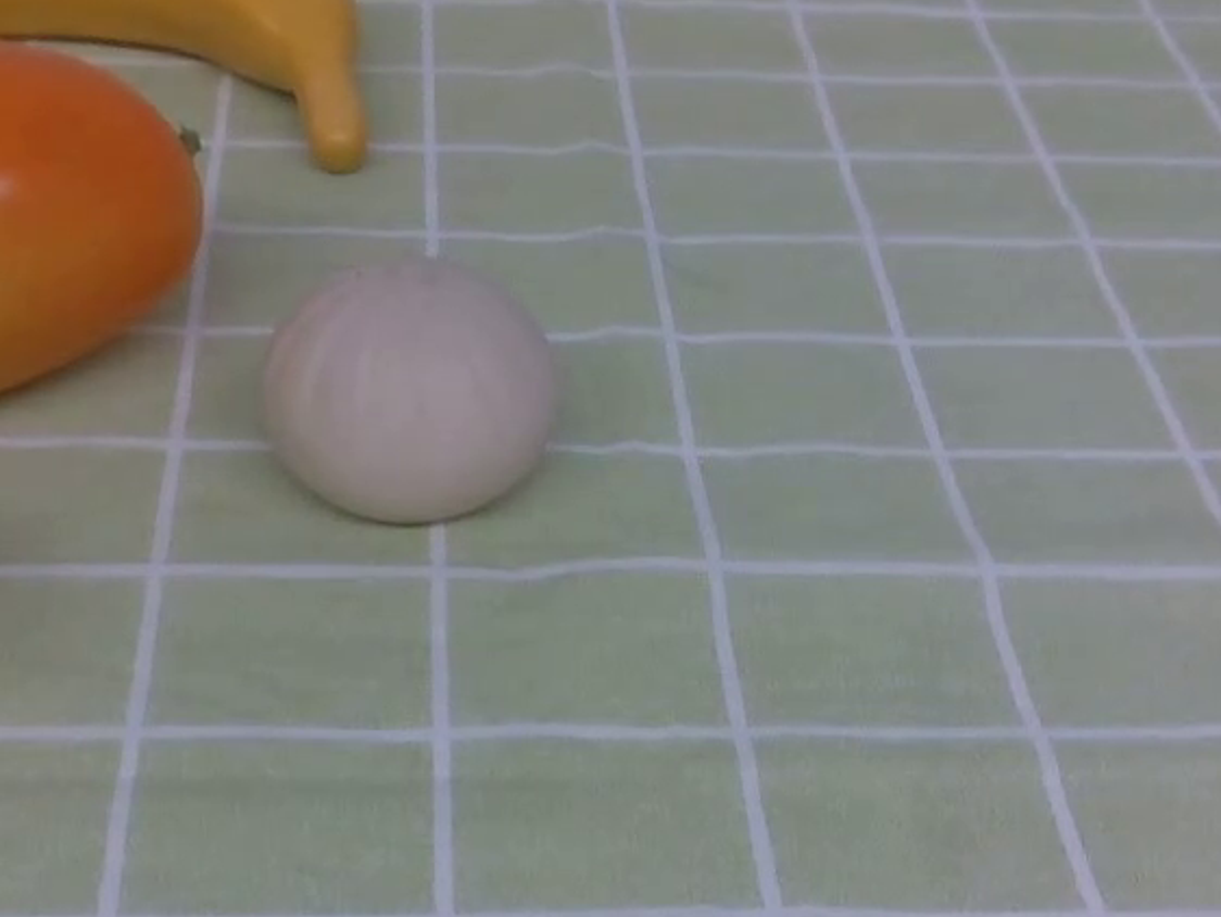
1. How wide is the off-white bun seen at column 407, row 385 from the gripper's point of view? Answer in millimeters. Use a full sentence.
In reality, the off-white bun seen at column 407, row 385 is 51 millimeters wide.
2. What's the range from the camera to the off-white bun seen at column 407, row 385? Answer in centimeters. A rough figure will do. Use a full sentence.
The distance from the camera to the off-white bun seen at column 407, row 385 is 32 centimeters.
